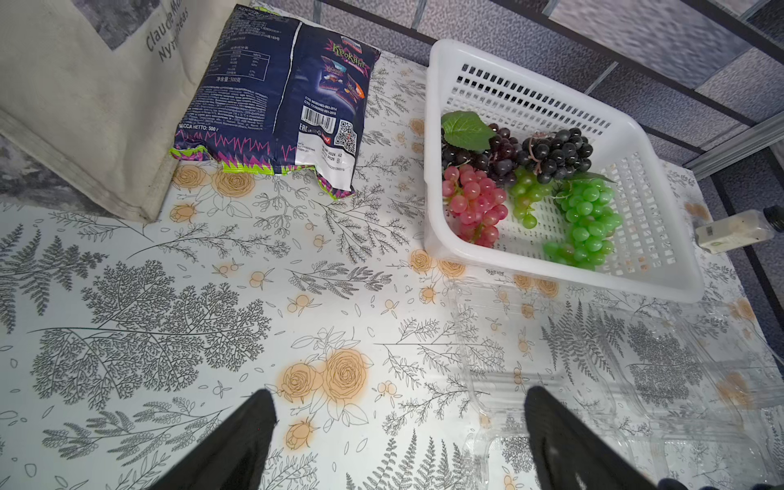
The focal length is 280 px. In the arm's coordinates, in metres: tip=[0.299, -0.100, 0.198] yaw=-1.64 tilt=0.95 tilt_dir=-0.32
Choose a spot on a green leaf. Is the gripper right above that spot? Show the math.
Green leaf: at (466, 133)
Going straight down, the gripper lands at: (330, 388)
Gap right in the picture ≈ 0.134 m
Gap up in the picture ≈ 0.270 m
Picture right, in the arm's axes = (cos(yaw), sin(yaw)) = (cos(-1.64), sin(-1.64)) = (-0.069, -0.998)
Picture up, in the arm's axes = (-sin(yaw), cos(yaw)) = (0.998, -0.069)
Move = gap right · picture right + gap up · picture up = 0.134 · (-0.069, -0.998) + 0.270 · (0.998, -0.069) = (0.260, -0.152) m
New position = tip + move = (0.299, -0.100) + (0.260, -0.152) = (0.559, -0.252) m
Distance to move = √(0.260² + (-0.152)²) = 0.301 m
Lined up (within 0.02 m)? 0.301 ≥ 0.02, so no
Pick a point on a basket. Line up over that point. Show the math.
Basket: at (475, 82)
Going straight down, the gripper lands at: (330, 388)
Gap right in the picture ≈ 0.144 m
Gap up in the picture ≈ 0.341 m
Picture right, in the arm's axes = (cos(yaw), sin(yaw)) = (cos(-1.64), sin(-1.64)) = (-0.069, -0.998)
Picture up, in the arm's axes = (-sin(yaw), cos(yaw)) = (0.998, -0.069)
Move = gap right · picture right + gap up · picture up = 0.144 · (-0.069, -0.998) + 0.341 · (0.998, -0.069) = (0.330, -0.167) m
New position = tip + move = (0.299, -0.100) + (0.330, -0.167) = (0.629, -0.267) m
Distance to move = √(0.330² + (-0.167)²) = 0.370 m
Already lined up (within 0.02 m)? 0.370 ≥ 0.02, so no
